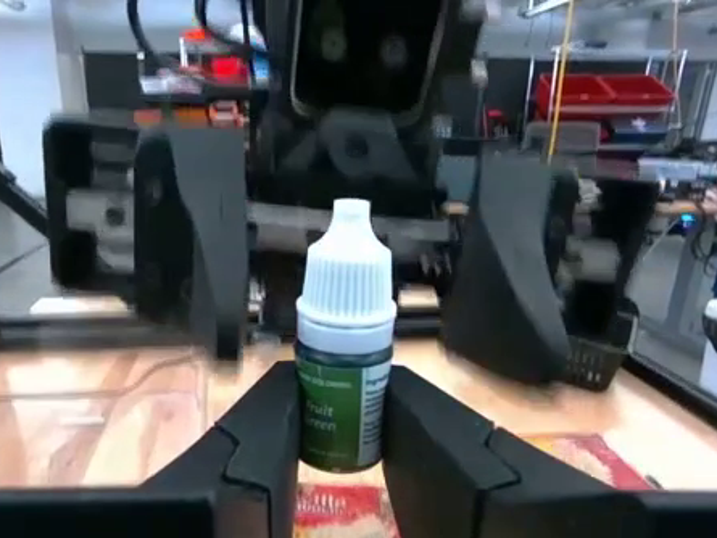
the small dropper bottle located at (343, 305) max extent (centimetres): 5.1
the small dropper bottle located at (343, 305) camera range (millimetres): 91
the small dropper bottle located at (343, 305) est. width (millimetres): 17
